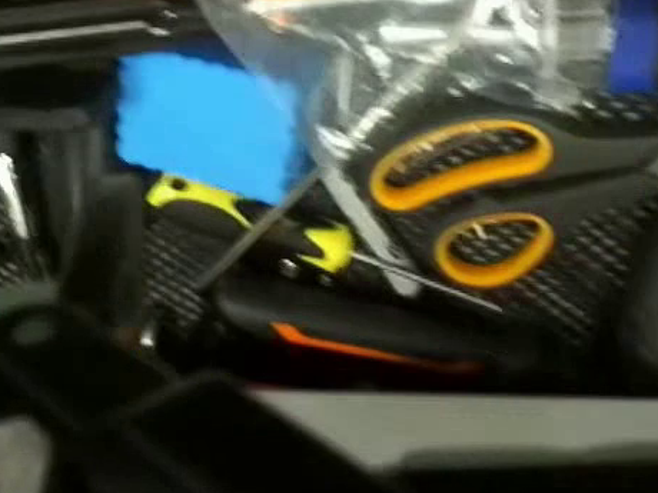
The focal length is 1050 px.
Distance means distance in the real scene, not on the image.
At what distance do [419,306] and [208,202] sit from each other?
9.9 cm

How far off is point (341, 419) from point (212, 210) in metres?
0.098

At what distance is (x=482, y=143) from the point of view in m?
0.387

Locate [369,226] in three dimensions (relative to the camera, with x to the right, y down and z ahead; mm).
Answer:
(15, -8, 408)

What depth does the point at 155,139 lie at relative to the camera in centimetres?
36.9

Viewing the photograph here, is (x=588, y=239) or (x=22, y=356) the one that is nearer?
(x=22, y=356)

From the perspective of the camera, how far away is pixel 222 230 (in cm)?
41.4

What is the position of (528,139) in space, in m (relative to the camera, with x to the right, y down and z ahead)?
(0.072, -0.039, 0.384)

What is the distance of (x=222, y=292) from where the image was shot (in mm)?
425

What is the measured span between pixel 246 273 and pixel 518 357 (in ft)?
0.378

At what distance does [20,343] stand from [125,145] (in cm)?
27.3

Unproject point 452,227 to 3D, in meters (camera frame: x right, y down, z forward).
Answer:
(0.047, -0.007, 0.403)

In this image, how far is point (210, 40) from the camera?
34.6cm

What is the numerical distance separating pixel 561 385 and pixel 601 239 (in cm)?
6.9

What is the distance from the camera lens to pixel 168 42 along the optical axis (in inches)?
13.58

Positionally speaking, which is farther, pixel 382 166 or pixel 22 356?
pixel 382 166

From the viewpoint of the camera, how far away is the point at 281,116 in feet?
1.159

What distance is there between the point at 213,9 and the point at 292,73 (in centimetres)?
3.4

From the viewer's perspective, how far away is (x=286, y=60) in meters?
0.343

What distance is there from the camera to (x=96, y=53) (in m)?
0.350
